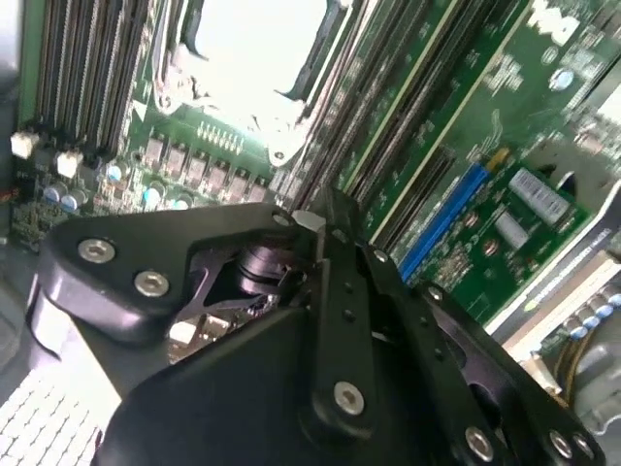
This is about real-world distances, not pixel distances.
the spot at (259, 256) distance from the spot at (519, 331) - 18 centimeters.
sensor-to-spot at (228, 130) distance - 18 centimeters.
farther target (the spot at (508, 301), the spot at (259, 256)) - The spot at (508, 301).
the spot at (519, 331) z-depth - 22 centimeters.
